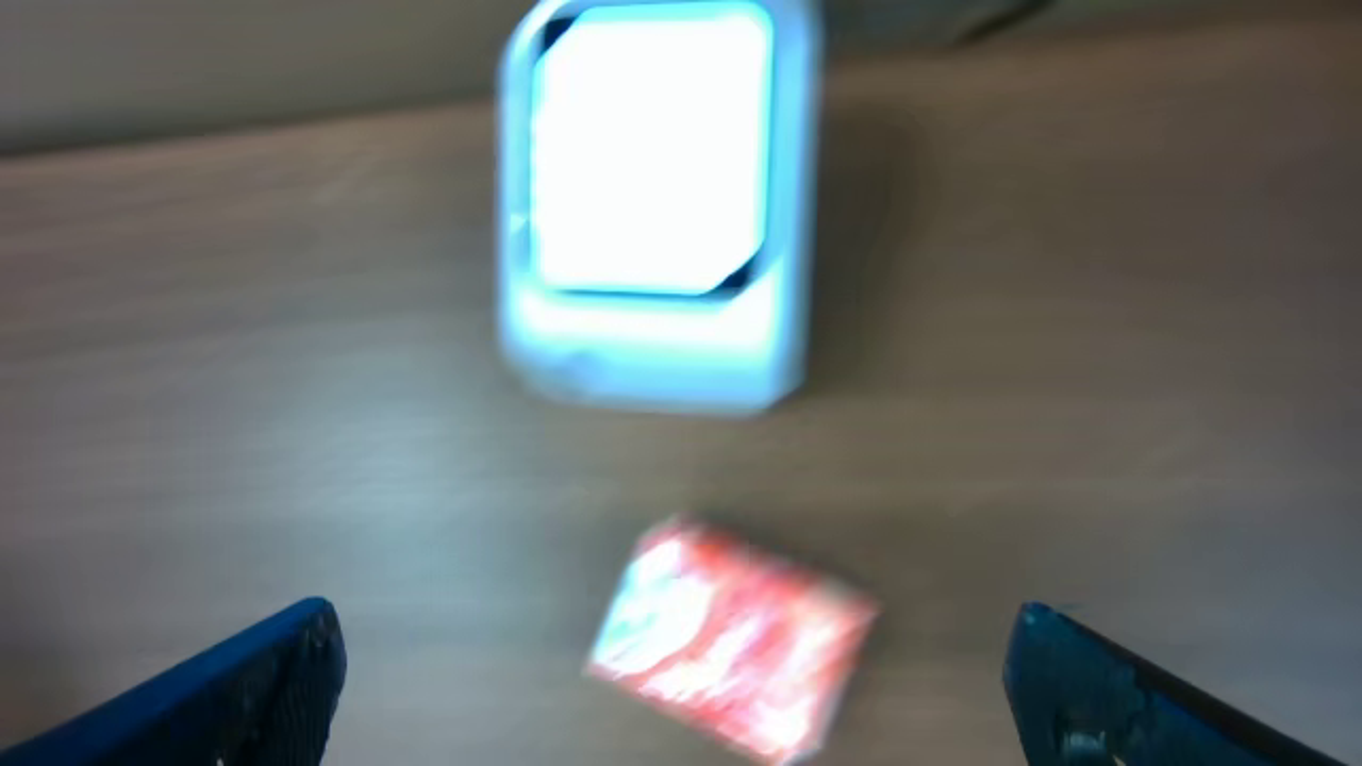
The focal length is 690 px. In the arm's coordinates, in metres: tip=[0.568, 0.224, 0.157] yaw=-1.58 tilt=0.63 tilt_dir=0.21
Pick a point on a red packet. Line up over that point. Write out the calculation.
Red packet: at (735, 630)
Where the gripper would land: (743, 562)
Error right in the image ≈ -0.003 m
Error up in the image ≈ -0.022 m
Image right, in the arm's axes = (cos(yaw), sin(yaw)) = (cos(-1.58), sin(-1.58)) = (-0.009, -1.000)
Image up, in the arm's axes = (-sin(yaw), cos(yaw)) = (1.000, -0.009)
Move = error right × image right + error up × image up = -0.003 × (-0.009, -1.000) + (-0.022) × (1.000, -0.009) = (-0.022, 0.003) m
New position = tip + move = (0.568, 0.224) + (-0.022, 0.003) = (0.546, 0.227) m
Distance to move = √((-0.022)² + 0.003²) = 0.022 m
Lined up already (within 0.02 m)? 0.022 ≥ 0.02, so no
